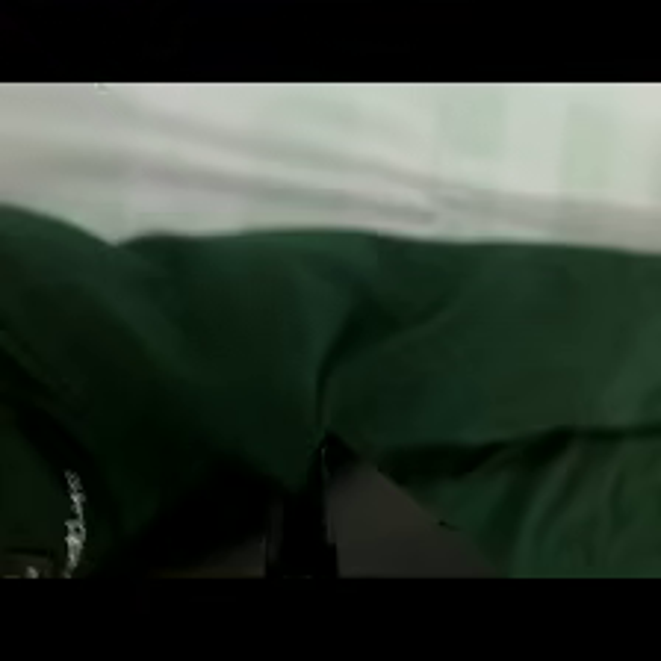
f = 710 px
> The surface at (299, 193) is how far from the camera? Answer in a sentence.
From where the picture was taken, the surface at (299, 193) is about 236 millimeters away.
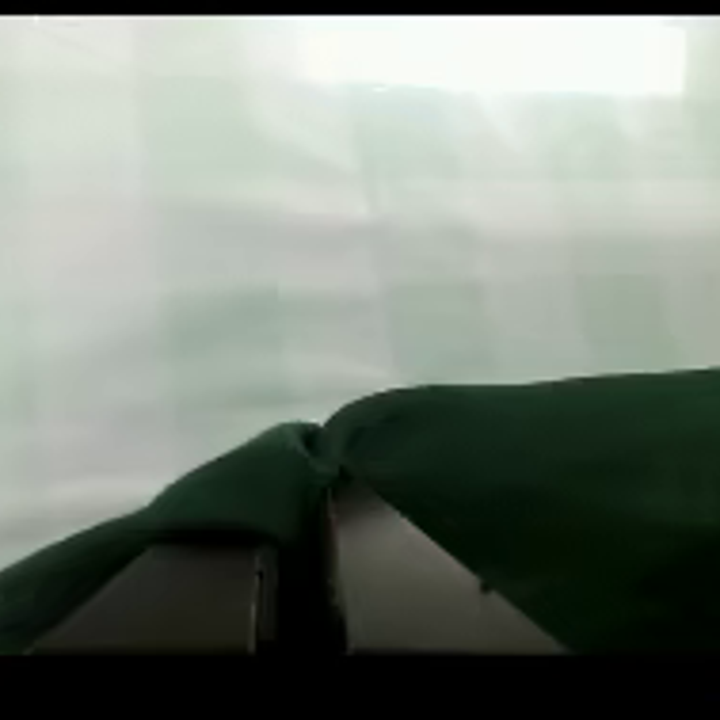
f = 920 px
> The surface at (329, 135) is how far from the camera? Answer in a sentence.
From where the picture was taken, the surface at (329, 135) is about 326 millimeters away.
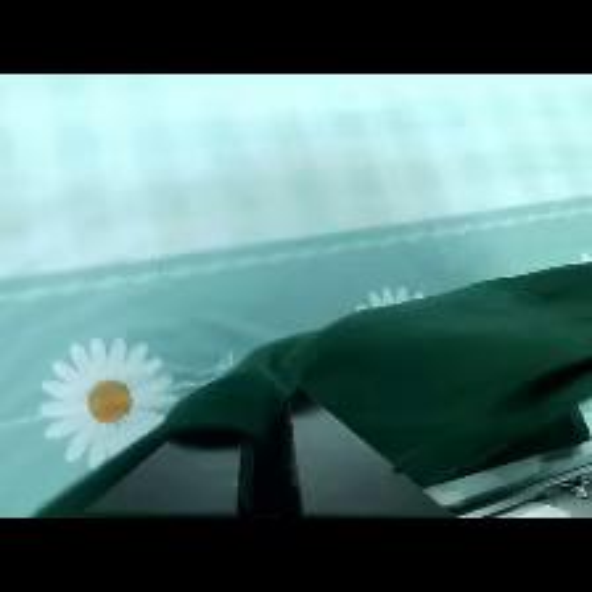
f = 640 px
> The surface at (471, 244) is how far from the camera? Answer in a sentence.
From where the picture was taken, the surface at (471, 244) is about 746 millimeters away.
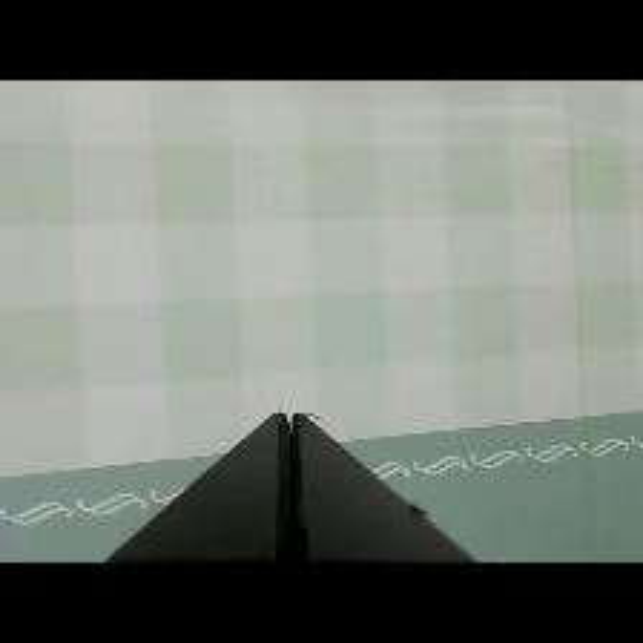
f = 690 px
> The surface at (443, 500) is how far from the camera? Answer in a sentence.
From where the picture was taken, the surface at (443, 500) is about 375 millimeters away.
